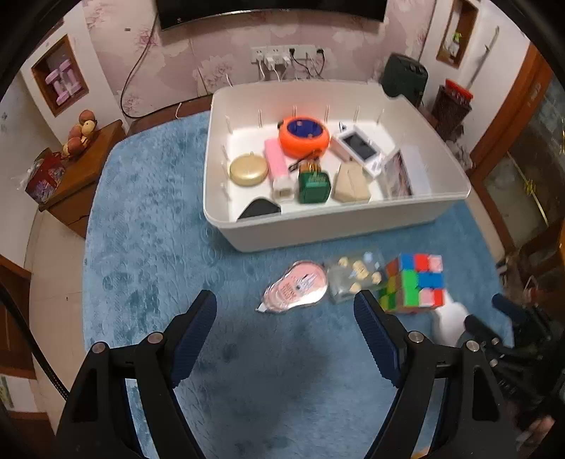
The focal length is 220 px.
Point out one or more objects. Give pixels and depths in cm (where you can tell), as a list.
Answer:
- wooden side cabinet [81,166]
- pink tape dispenser [295,291]: 21.2 cm
- white bin [318,229]: 21.2 cm
- colour cube [413,284]: 17.8 cm
- orange reel [304,136]: 28.4 cm

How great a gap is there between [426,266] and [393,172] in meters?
0.13

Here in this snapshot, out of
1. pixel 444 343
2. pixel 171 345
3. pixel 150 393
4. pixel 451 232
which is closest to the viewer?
pixel 150 393

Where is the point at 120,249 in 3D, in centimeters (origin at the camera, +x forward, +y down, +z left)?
(24.4, 1.9, 23.1)

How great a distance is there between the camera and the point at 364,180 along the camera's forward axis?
26.5 centimetres

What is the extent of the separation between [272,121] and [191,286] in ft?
0.95

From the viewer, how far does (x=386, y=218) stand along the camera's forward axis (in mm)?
215

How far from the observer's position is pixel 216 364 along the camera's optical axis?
0.19 m

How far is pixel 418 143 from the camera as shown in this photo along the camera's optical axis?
275 mm

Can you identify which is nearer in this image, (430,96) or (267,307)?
(267,307)

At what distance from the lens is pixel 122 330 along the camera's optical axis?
19.8 cm

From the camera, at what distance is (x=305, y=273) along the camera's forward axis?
0.22m

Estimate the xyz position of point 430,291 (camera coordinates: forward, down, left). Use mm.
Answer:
(174, 55, -146)

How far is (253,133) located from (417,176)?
262mm

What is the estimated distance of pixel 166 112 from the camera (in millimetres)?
885

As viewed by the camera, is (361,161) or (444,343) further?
(361,161)

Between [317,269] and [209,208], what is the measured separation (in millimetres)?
122

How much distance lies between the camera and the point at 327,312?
0.718 feet
